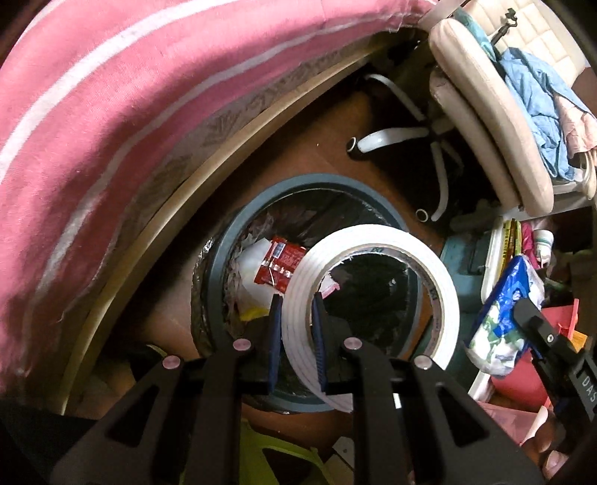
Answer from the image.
Query: Estimate how far the round blue-rimmed trash bin @ (224, 245) lies from the white tape roll @ (373, 239) in the physical scene. Answer in mm.
Result: approx 128 mm
Query: Let me know the depth of the white tape roll @ (373, 239). Answer in mm.
Result: That's 122 mm.
Query: What depth would a depth sensor at the camera report for the round blue-rimmed trash bin @ (224, 245) (mm)?
Result: I'd estimate 194 mm.
Query: So how far away from us is the surface at (159, 101) in this picture (mm)?
Result: The depth is 93 mm.
Query: Can you tell how much farther the camera is from the surface at (394, 318) than from the surface at (276, 94) (mm)?
Result: It's 42 mm farther away.
Query: Would you say the surface at (287, 49) lies more than 100 mm from where the camera is? (Y/N)
Result: Y
Query: I'd like to know the distance between the surface at (159, 101) and the surface at (344, 60). Answer in mm.
Result: 427 mm or so.
Query: The surface at (390, 334) and the surface at (461, 120): distance (mm)?
Result: Roughly 421 mm in a straight line.
